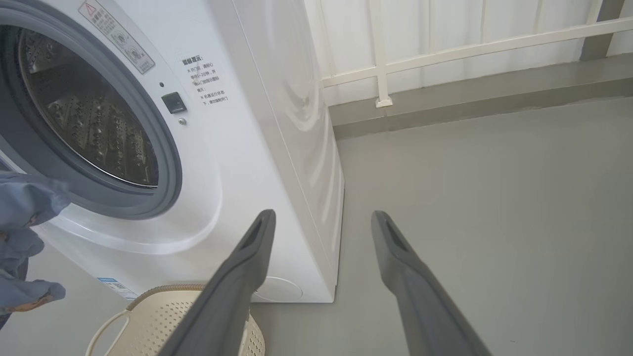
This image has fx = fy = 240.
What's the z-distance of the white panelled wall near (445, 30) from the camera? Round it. About 97 centimetres.
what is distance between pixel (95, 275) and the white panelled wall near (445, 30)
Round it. About 144 centimetres.
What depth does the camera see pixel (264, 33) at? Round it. About 31 centimetres.
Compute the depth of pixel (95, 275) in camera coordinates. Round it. About 59 centimetres.
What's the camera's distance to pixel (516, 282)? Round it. About 48 centimetres.
